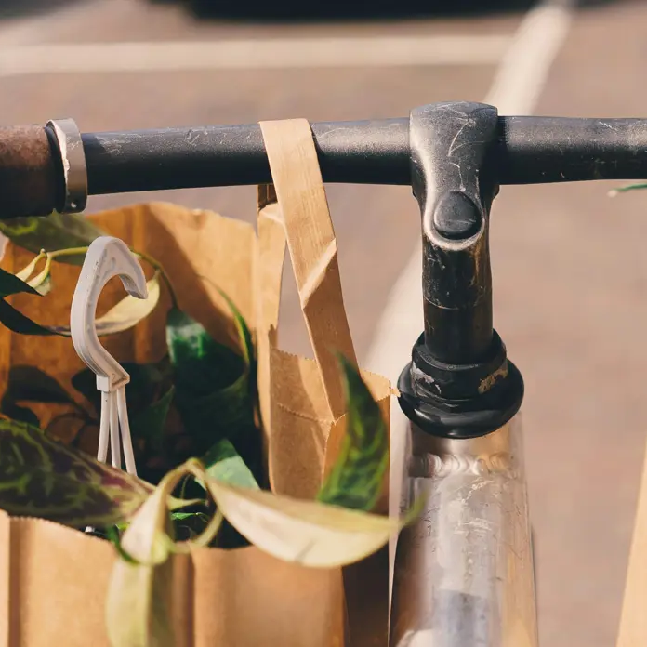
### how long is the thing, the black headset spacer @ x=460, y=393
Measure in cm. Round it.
I'd say 5 centimetres.

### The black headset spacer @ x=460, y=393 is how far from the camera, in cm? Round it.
68 centimetres.

